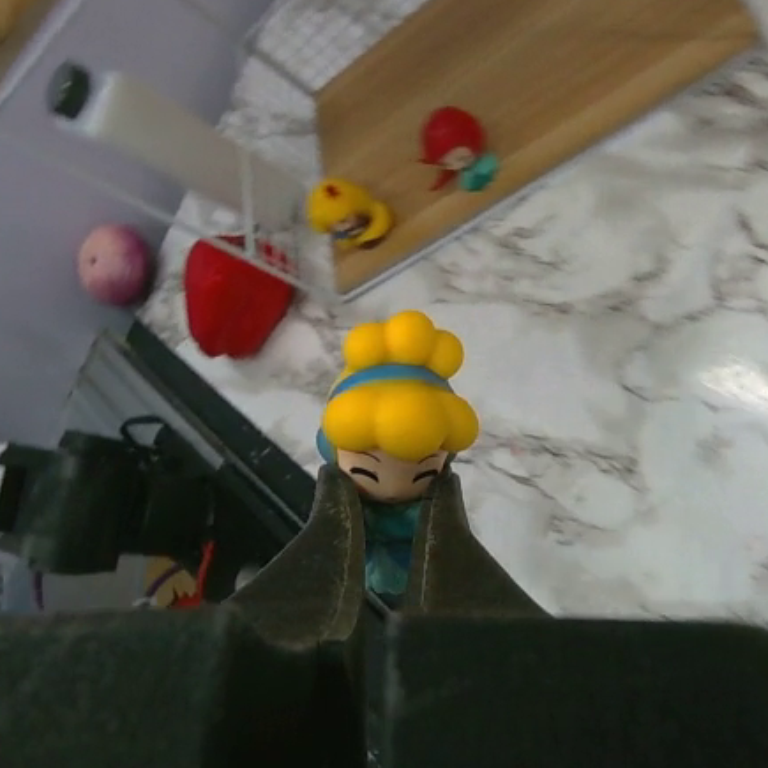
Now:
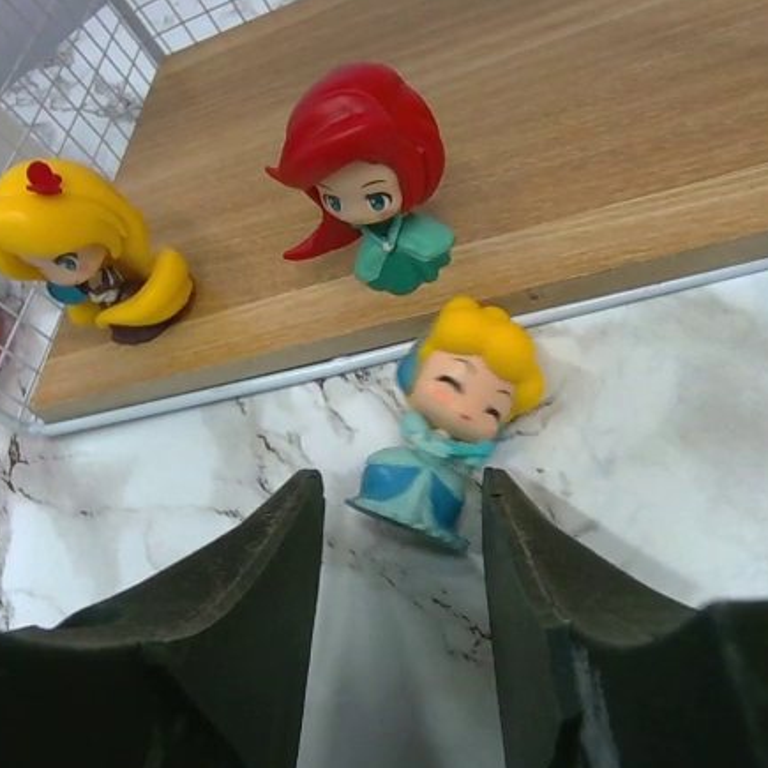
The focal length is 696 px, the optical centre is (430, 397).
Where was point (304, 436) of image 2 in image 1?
[459, 261]
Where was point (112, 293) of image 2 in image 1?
[358, 229]
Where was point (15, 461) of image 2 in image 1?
[333, 317]
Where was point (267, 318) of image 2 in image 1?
[429, 218]
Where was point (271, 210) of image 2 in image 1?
[412, 168]
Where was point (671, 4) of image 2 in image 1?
[568, 11]
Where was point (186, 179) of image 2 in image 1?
[362, 163]
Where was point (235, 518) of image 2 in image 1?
[442, 301]
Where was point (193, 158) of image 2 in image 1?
[361, 150]
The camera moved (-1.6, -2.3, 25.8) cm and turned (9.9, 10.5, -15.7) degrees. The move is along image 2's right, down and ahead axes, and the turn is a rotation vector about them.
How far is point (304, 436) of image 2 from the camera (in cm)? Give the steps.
In image 1: (459, 261)
Lens distortion: small
With the camera's turn undone = (459, 261) rotated by (-9.9, -10.5, 15.7) degrees = (352, 377)
Disparity in y = 377 - 436 = -59 px
Pixels from centre = 377 - 397 = -20 px
Depth = (focal length * move down - pixels from centre * move ahead) / disparity = (696 * (-2.3) - (-20) * 25.8) / (-59) = (-1600.8 - (-516)) / (-59) = -1084.8 / (-59) = 18.4 cm
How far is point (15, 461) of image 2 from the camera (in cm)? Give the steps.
In image 1: (333, 317)
Lens distortion: small
With the camera's turn undone = (333, 317) rotated by (-9.9, -10.5, 15.7) degrees = (211, 394)
Disparity in x = 211 - 15 = 196 px
Pixels from centre = 211 - 430 = -219 px
Depth = (focal length * move right - pixels from centre * move ahead) / disparity = (696 * (-1.6) - (-219) * 25.8) / 196 = (-1113.6 - (-5650.2)) / 196 = 4536.6 / 196 = 23.1 cm
